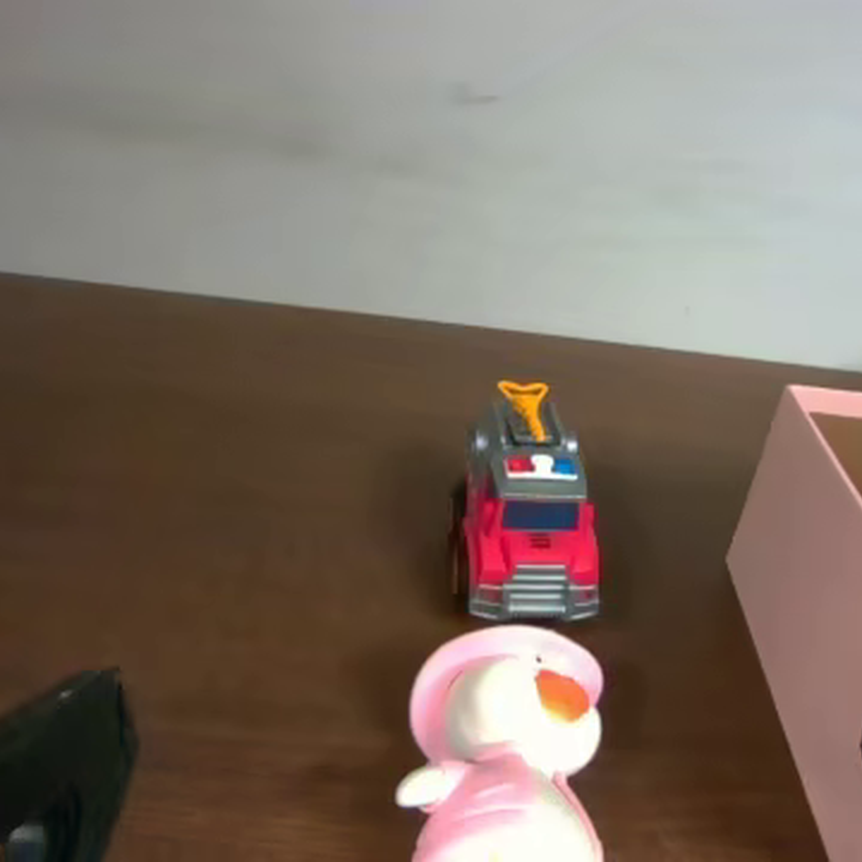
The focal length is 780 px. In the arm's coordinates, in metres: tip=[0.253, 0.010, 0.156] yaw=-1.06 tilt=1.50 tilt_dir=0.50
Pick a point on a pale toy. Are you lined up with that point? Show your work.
Pale toy: pixel (511, 681)
Where the gripper would land if it went straight down: below the image
Offset right in the image: about 0.017 m
Offset up in the image: about 0.112 m
Image right, in the arm's axes = (cos(yaw), sin(yaw)) = (cos(-1.06), sin(-1.06)) = (0.489, -0.872)
Image up, in the arm's axes = (-sin(yaw), cos(yaw)) = (0.872, 0.489)
Move = offset right * image right + offset up * image up = 0.017 * (0.489, -0.872) + 0.112 * (0.872, 0.489) = (0.106, 0.040) m
New position = tip + move = (0.253, 0.010) + (0.106, 0.040) = (0.359, 0.050) m
Distance to move = sqrt(0.106^2 + 0.040^2) = 0.113 m
Lined up (within 0.02 m)? 0.113 >= 0.02, so no
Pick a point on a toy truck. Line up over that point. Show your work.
Toy truck: pixel (520, 513)
Where the gripper would land if it went straight down: below the image
Offset right in the image: about 0.019 m
Offset up in the image: about 0.190 m
Image right, in the arm's axes = (cos(yaw), sin(yaw)) = (cos(-1.06), sin(-1.06)) = (0.489, -0.872)
Image up, in the arm's axes = (-sin(yaw), cos(yaw)) = (0.872, 0.489)
Move = offset right * image right + offset up * image up = 0.019 * (0.489, -0.872) + 0.190 * (0.872, 0.489) = (0.175, 0.076) m
New position = tip + move = (0.253, 0.010) + (0.175, 0.076) = (0.428, 0.086) m
Distance to move = sqrt(0.175^2 + 0.076^2) = 0.191 m
Lined up to begin with (within 0.02 m)? 0.191 >= 0.02, so no
